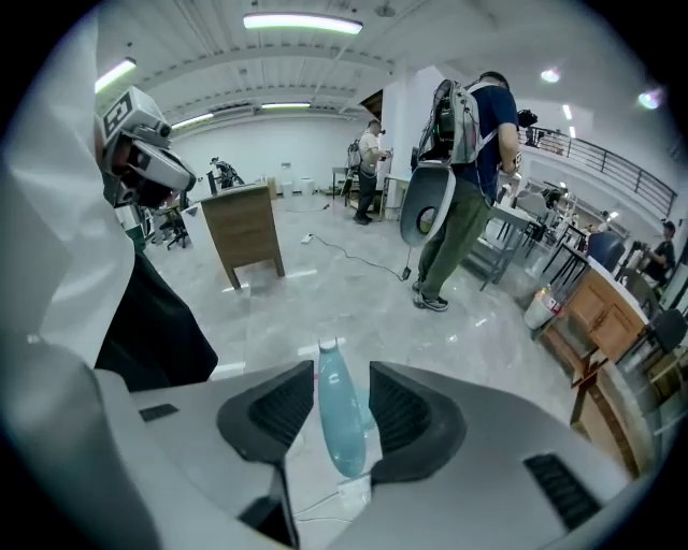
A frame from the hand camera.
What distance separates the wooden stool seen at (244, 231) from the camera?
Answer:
The wooden stool seen at (244, 231) sits about 101.5 centimetres away.
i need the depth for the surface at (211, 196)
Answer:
Looks like 81.2 centimetres.
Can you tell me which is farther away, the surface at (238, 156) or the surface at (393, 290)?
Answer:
My answer is the surface at (238, 156).
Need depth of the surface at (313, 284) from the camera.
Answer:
130.9 centimetres.
